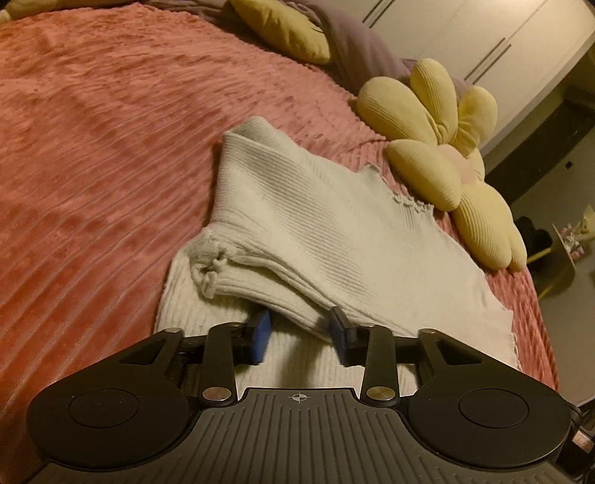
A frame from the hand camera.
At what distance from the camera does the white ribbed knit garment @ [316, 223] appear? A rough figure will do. Approximately 0.21m
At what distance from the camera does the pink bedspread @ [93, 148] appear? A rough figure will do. Approximately 0.15m
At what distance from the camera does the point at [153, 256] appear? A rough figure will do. Approximately 0.15m
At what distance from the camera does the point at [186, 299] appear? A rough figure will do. Approximately 0.14m
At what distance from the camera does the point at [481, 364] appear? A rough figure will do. Approximately 0.06m
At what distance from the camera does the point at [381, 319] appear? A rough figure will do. Approximately 0.17m
